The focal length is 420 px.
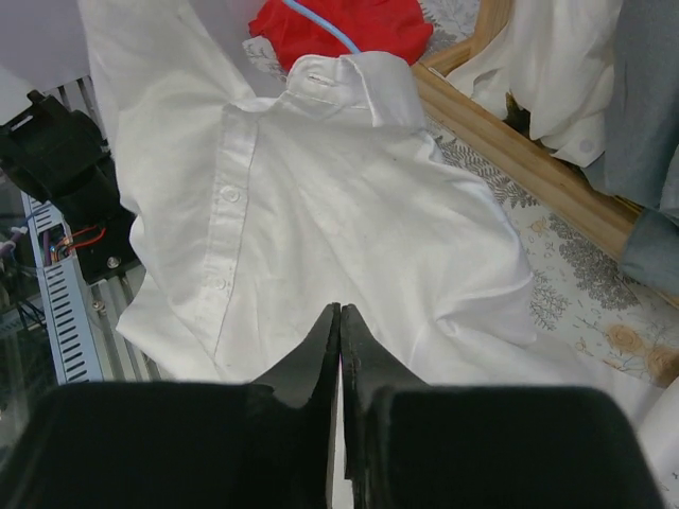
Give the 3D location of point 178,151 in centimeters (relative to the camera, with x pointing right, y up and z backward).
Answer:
(-12.5, 8.2, -31.4)

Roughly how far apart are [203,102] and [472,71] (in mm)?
403

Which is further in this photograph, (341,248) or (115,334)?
(115,334)

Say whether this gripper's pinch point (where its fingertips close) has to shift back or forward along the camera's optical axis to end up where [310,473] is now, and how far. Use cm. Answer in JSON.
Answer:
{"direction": "back", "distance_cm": 9.0}

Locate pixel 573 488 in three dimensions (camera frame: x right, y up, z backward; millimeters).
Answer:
(16, -16, -29)

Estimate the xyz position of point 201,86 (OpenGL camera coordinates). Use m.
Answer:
(-0.104, 0.127, -0.302)

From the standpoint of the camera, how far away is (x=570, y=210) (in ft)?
1.474

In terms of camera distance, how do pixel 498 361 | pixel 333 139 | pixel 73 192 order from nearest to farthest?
1. pixel 333 139
2. pixel 498 361
3. pixel 73 192

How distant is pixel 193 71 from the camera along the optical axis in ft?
0.970

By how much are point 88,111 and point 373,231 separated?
1.796 ft

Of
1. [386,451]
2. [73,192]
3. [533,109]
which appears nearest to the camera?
[386,451]

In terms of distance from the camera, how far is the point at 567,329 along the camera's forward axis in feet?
1.308

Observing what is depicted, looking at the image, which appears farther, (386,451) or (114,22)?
(114,22)

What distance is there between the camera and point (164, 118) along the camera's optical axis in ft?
1.020

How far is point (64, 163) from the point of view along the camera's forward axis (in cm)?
39.5

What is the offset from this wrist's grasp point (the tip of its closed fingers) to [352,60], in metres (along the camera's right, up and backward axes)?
(0.005, 0.116, -0.053)

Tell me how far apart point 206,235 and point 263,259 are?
0.172 feet

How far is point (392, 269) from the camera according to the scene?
0.307 metres

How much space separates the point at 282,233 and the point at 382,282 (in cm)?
9.0

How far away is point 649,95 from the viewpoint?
265mm

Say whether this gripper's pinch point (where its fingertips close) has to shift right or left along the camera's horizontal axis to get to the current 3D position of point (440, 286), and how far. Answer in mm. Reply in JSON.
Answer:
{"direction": "right", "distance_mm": 68}

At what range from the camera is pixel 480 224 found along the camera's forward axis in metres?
0.264

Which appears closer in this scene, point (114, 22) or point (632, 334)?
point (114, 22)

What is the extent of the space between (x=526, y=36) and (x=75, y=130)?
41.1 cm

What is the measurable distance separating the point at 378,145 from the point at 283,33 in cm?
45.8

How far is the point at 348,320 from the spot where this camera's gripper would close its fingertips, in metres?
0.026

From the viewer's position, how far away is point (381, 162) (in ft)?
0.905
